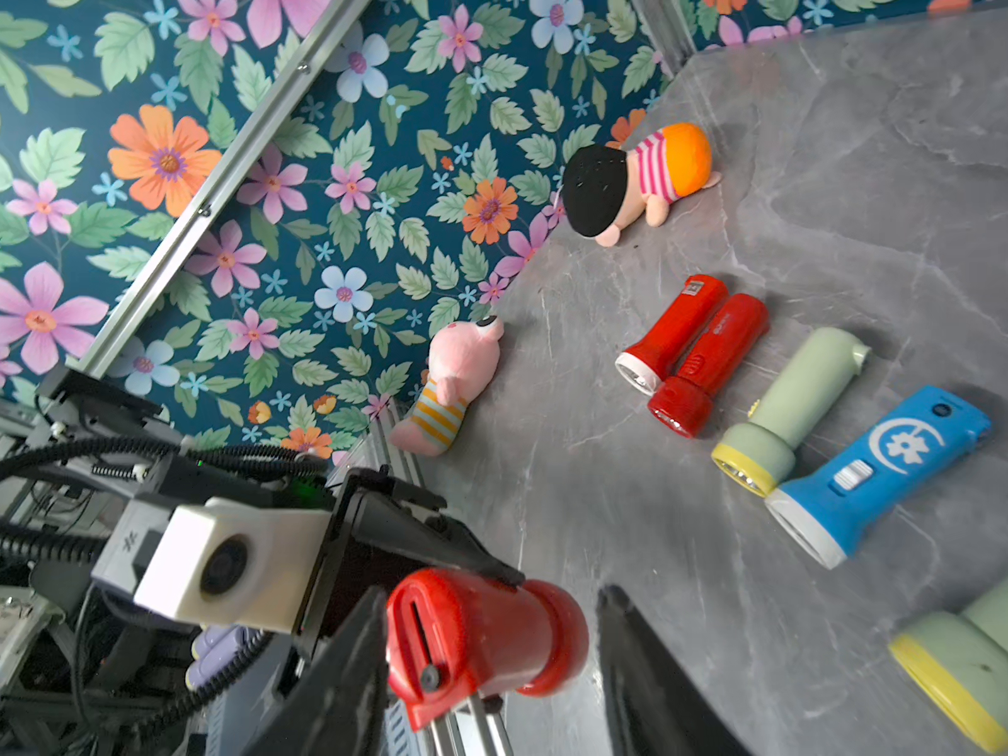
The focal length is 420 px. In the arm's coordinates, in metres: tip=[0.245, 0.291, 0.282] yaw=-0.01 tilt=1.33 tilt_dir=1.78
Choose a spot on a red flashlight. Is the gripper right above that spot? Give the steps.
Red flashlight: at (682, 402)
Spot straight below the gripper: (799, 740)
Gap right in the image: about 0.017 m, after correcting for the viewing angle (in raw pixels, the point is left of the landing spot)
Gap up in the image: about 0.193 m
Image right, in the arm's axes = (cos(yaw), sin(yaw)) = (cos(-0.01), sin(-0.01)) = (1.000, -0.010)
Image up, in the arm's axes = (-sin(yaw), cos(yaw)) = (0.010, 1.000)
Move = gap right * image right + gap up * image up = 0.017 * (1.000, -0.010) + 0.193 * (0.010, 1.000) = (0.019, 0.193) m
New position = tip + move = (0.245, 0.291) + (0.019, 0.193) = (0.264, 0.484) m
Length of the move = sqrt(0.019^2 + 0.193^2) = 0.194 m
Lined up (within 0.02 m)? 0.194 >= 0.02, so no
